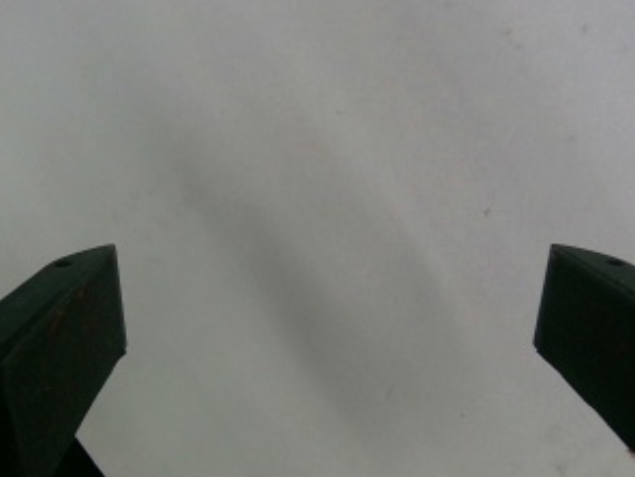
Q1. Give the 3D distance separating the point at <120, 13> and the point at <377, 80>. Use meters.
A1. Close to 0.088 m.

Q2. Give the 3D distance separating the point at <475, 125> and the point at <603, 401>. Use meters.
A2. Close to 0.098 m.

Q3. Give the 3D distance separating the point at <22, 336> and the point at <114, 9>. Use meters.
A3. Close to 0.129 m.

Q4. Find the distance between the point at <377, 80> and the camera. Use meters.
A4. About 0.153 m.

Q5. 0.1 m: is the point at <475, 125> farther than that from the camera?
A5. Yes

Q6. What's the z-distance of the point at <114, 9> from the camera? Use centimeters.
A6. I'd say 15.0 cm.

